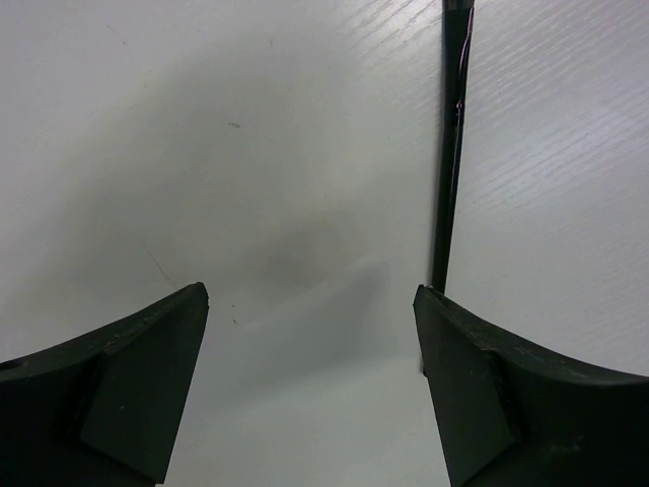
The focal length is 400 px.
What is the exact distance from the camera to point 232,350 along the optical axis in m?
0.201

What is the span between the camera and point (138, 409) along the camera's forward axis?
0.097 metres

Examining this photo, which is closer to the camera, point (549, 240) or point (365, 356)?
point (549, 240)

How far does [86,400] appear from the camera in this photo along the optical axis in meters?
0.077

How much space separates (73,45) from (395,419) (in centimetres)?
22.9

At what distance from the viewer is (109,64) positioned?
0.147 m

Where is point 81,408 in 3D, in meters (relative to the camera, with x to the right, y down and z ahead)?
(-0.047, 0.031, 0.075)

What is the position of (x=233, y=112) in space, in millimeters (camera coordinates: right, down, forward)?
(-37, -51, 155)

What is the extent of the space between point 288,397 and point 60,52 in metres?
0.185

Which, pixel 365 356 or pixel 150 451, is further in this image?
pixel 365 356

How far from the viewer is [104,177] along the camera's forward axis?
164mm

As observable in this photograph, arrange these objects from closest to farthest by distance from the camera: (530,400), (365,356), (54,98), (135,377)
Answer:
(530,400) < (135,377) < (54,98) < (365,356)

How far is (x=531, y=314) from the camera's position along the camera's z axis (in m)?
0.193

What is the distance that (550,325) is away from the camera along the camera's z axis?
19.6 cm

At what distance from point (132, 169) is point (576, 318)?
21.7cm

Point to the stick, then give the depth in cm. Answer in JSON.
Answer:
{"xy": [449, 152], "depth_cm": 15.9}

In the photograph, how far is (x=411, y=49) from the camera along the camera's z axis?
0.479 feet

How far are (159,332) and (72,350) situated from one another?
0.081 feet
